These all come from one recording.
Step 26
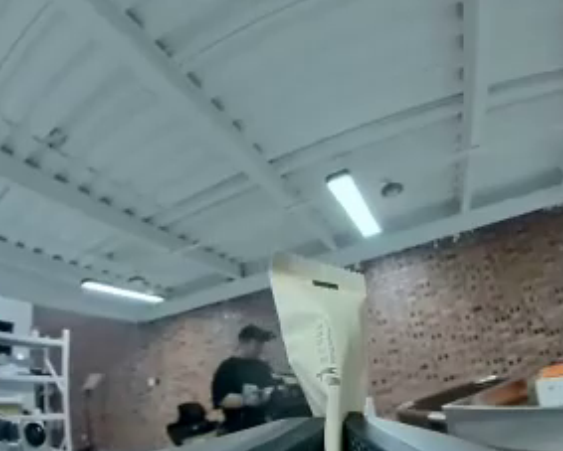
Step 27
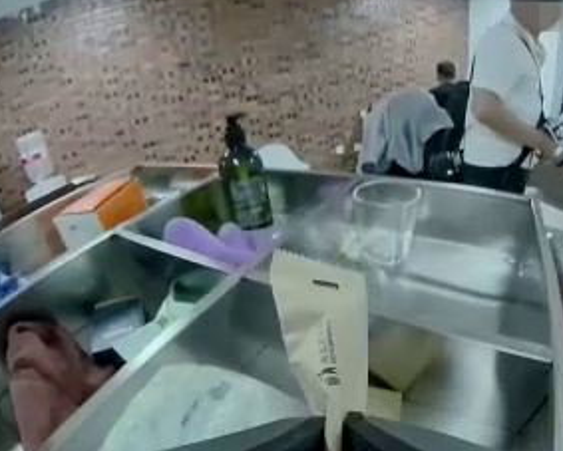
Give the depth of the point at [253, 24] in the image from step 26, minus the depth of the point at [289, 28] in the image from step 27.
-1.66 m
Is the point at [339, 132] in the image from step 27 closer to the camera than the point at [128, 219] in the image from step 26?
no
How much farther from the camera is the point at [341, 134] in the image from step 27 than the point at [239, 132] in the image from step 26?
1.61 m
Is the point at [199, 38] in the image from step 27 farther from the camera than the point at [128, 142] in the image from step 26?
yes
